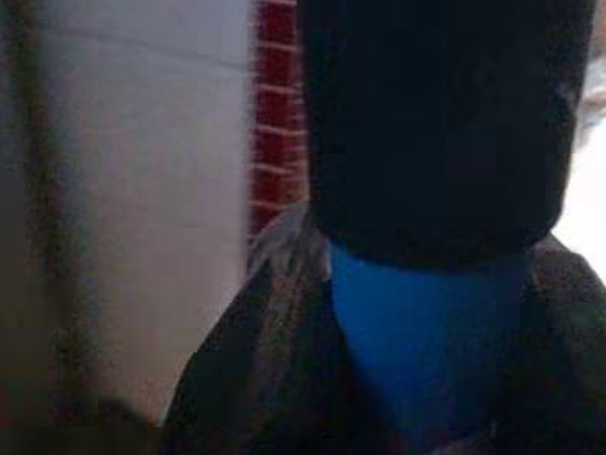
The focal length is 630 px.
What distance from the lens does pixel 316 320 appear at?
2.55 inches

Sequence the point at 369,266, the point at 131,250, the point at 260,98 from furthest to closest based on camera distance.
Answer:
the point at 131,250 > the point at 260,98 > the point at 369,266

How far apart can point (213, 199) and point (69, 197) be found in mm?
251

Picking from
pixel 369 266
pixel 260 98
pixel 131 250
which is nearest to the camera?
pixel 369 266

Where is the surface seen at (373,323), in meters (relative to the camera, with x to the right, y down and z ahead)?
(0.007, 0.010, 0.064)

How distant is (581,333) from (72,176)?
36.55 inches

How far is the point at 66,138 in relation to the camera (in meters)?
0.90

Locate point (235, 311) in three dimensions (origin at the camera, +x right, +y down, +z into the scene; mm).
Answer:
(-7, 9, 67)

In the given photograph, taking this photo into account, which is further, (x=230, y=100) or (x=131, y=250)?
(x=131, y=250)

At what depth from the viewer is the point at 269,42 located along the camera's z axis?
69.1 centimetres

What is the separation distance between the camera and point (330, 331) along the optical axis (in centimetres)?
6.6

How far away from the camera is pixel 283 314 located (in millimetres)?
63

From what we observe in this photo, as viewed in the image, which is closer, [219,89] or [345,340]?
[345,340]

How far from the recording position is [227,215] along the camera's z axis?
0.82 meters

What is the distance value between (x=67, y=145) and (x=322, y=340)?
35.65 inches

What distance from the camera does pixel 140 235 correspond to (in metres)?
0.91

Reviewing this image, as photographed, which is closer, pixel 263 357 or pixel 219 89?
pixel 263 357

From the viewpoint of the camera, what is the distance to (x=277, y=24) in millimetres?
677

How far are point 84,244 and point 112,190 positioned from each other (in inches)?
4.64

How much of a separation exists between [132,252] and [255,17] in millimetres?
404

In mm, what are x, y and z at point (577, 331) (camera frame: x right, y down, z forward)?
(28, 11, 64)

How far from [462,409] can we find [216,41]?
0.70 metres

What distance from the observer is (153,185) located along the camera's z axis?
85.9 centimetres
